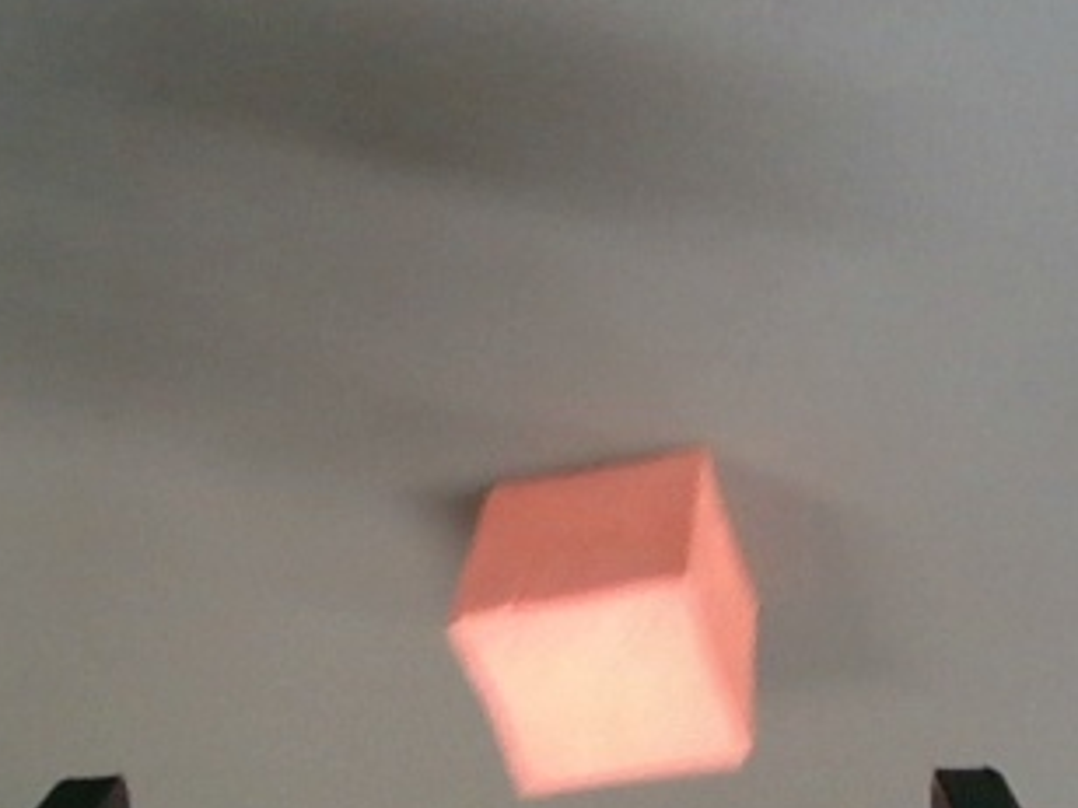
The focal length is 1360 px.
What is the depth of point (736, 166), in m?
0.339
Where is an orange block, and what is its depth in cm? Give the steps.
Pixel: (603, 613)
Endpoints: (577, 474), (631, 780)
Size in pixels = √((631 - 577)² + (780 - 474)²) = 311 px
Actual size ≈ 8.2 cm
Depth = focal length × actual size / size in pixels = 1360 × 8.2 / 311 = 35.9 cm
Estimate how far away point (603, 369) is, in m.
0.369
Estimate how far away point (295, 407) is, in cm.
38.4
